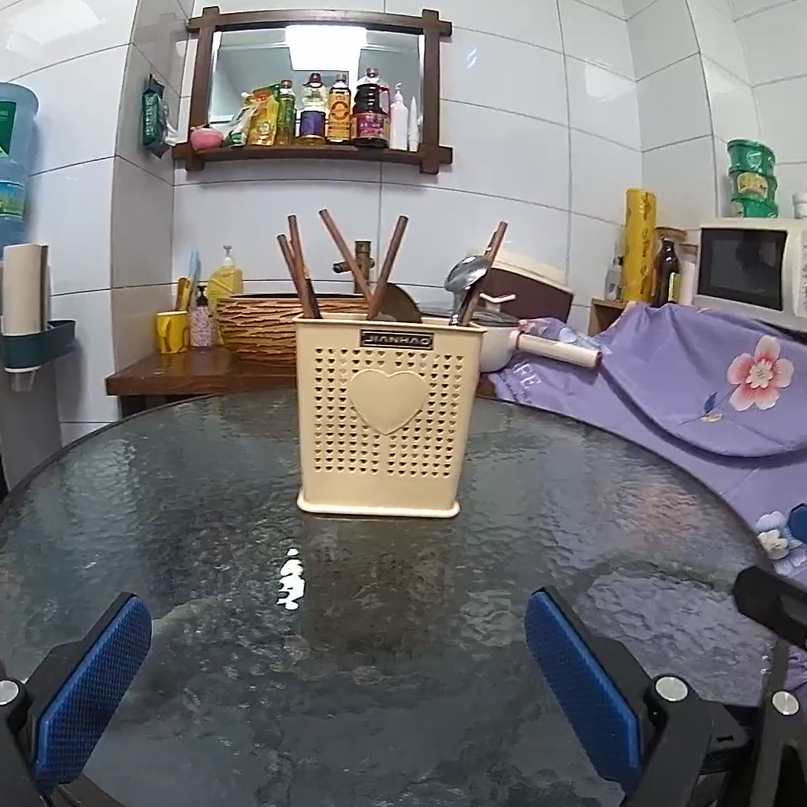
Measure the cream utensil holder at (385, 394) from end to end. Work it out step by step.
True size ~ 13.1 cm
Edge pixels: (299, 415), (469, 421)
Size in pixels = sqrt((469 - 299)**2 + (421 - 415)**2) = 170 px
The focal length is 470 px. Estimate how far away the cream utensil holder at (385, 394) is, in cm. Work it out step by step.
Distance from the camera = focal length * true size / size in pixels = 470 * 13.1 / 170 = 36.2 cm
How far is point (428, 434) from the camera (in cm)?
35.6
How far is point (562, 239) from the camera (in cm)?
121.8
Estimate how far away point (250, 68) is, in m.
1.01
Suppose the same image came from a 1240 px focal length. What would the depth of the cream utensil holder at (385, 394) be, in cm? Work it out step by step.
Distance from the camera = focal length * true size / size in pixels = 1240 * 13.1 / 170 = 95.6 cm
